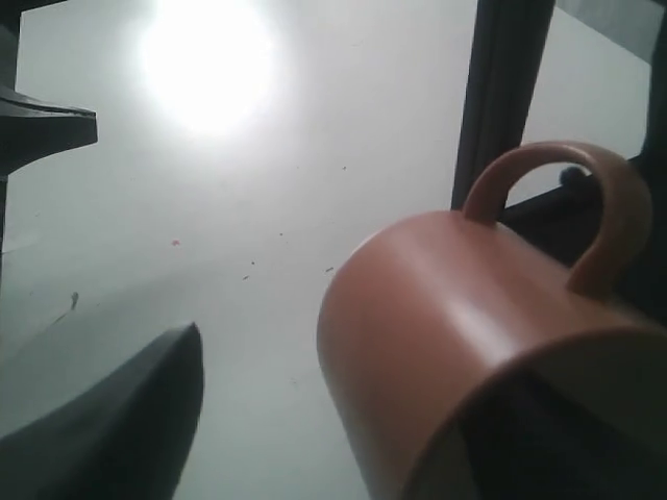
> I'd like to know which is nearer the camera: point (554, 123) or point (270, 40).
point (554, 123)
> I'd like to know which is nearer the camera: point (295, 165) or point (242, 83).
point (295, 165)
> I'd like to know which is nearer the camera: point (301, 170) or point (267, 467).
point (267, 467)
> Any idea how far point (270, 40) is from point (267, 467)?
54cm
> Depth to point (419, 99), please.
57cm
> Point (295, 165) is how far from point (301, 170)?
1cm
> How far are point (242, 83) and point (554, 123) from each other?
36cm
